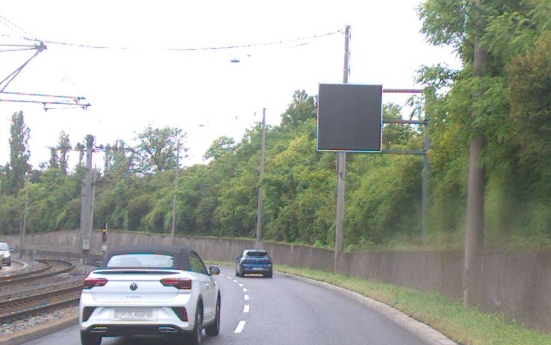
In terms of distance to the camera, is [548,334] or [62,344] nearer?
[548,334]

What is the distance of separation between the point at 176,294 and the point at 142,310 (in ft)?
1.71

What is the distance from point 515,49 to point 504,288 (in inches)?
177

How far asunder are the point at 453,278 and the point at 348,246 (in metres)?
30.7

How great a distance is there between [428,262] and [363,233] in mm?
22843

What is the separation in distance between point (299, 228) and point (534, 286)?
60.3 m

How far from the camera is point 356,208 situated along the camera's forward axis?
51649mm

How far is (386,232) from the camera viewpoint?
42.6 metres

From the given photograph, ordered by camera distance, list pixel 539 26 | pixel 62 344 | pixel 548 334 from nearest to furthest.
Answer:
pixel 548 334
pixel 62 344
pixel 539 26

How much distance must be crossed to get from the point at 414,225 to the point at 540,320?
25641 mm

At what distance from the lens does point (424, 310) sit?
20772 mm

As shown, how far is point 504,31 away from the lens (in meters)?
20.5

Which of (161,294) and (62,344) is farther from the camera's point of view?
(62,344)

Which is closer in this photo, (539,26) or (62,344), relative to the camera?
(62,344)

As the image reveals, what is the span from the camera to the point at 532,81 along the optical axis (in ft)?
54.5

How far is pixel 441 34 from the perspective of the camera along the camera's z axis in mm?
22856

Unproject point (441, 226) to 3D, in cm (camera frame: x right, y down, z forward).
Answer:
(542, 167, 3428)

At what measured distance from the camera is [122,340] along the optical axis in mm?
14885

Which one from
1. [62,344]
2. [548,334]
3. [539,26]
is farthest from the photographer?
[539,26]

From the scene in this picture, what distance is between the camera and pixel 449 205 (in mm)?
34039

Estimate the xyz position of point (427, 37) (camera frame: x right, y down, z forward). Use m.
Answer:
(3.25, -2.74, 22.63)

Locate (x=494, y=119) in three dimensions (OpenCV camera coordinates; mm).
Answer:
(4377, -1011, 21002)

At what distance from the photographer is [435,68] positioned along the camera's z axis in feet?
82.3
